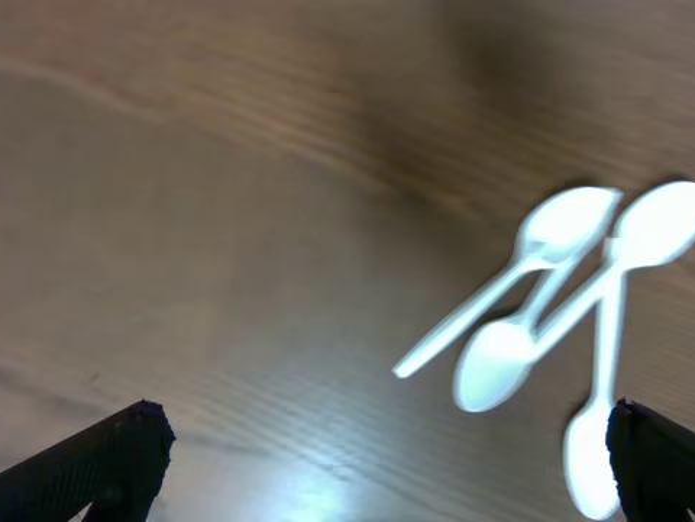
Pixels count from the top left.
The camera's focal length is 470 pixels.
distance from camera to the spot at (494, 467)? around 28.6 cm
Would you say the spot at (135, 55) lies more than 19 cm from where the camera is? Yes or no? yes
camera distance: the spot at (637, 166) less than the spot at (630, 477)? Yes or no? no
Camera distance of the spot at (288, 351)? around 30.5 cm
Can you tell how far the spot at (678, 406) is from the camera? around 27.8 cm
